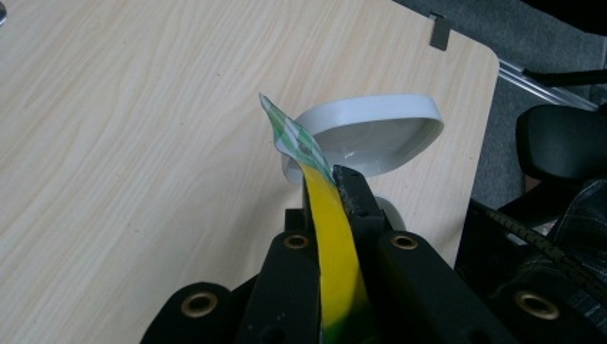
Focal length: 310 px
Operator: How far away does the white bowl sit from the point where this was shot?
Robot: 160 mm
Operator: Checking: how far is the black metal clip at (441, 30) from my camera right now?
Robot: 385 mm
